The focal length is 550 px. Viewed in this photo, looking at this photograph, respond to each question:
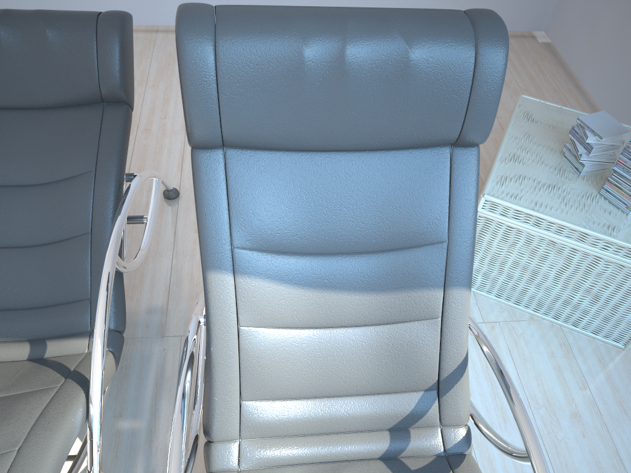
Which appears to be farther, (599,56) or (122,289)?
(599,56)

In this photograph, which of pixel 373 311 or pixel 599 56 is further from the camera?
pixel 599 56

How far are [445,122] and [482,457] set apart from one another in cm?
117

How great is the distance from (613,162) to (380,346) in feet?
4.04

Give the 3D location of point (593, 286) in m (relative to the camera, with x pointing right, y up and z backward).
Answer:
(1.03, -0.19, -2.02)

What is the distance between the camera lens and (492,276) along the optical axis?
2.19 meters

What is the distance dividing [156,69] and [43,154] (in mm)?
1677

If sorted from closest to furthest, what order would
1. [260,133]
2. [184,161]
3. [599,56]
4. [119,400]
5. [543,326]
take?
[260,133], [119,400], [543,326], [184,161], [599,56]

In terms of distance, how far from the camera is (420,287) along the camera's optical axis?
138 cm

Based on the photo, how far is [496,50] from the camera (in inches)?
47.4

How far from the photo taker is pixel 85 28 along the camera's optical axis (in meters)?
1.71

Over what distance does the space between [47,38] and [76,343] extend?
37.1 inches

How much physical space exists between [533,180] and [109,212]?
58.4 inches

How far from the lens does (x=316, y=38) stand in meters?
1.16

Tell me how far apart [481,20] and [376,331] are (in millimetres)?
789

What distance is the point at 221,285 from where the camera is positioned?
51.6 inches

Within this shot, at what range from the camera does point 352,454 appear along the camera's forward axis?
1435 millimetres

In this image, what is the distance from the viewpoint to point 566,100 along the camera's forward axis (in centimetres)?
332

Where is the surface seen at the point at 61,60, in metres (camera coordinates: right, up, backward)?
(-0.80, 0.56, -1.72)

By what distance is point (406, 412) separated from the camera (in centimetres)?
145

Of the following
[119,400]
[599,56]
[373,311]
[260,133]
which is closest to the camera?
[260,133]

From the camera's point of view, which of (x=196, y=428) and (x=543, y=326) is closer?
(x=196, y=428)

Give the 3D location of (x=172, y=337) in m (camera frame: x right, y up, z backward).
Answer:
(-0.54, -0.38, -2.05)
